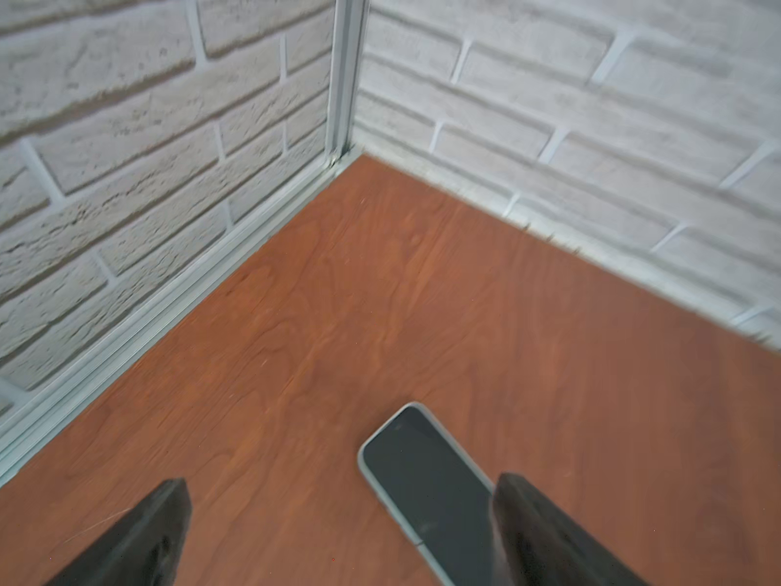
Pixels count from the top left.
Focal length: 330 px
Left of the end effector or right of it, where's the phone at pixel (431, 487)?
The phone at pixel (431, 487)? right.
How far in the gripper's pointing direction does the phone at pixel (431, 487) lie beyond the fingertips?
Approx. 108 millimetres.
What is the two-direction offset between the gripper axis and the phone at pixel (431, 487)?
Shift 68 millimetres to the right and 159 millimetres down.
